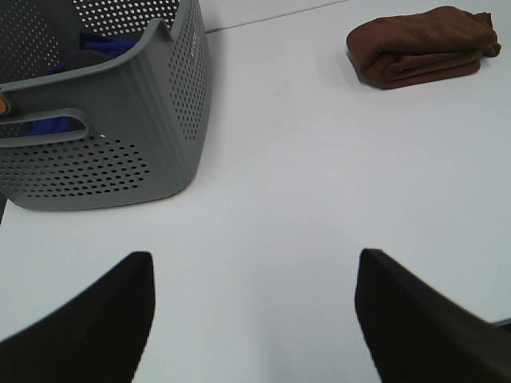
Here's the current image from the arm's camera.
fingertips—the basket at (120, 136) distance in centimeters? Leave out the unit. 29.5
